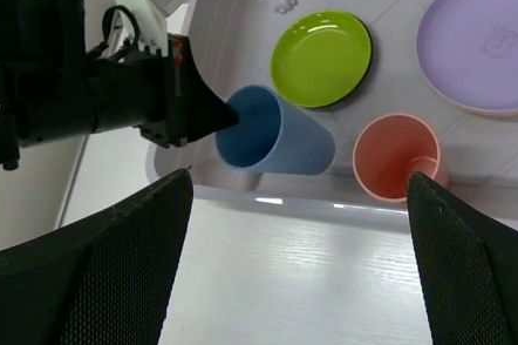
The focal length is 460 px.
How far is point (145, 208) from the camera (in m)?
0.11
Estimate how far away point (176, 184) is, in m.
0.13
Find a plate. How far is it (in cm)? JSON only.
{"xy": [508, 36], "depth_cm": 55.4}
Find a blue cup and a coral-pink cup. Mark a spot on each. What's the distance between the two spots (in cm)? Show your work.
Blue cup: at (291, 148), depth: about 45.0 cm
Coral-pink cup: at (397, 147), depth: about 50.9 cm
Gap in the image plane: about 11.5 cm
Depth gap = 50.9 - 45.0 = 5.9 cm
Straight-line distance = sqrt(gap in the image plane^2 + depth gap^2) = sqrt(11.5^2 + 5.9^2) = 12.9 cm
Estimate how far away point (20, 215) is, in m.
0.78
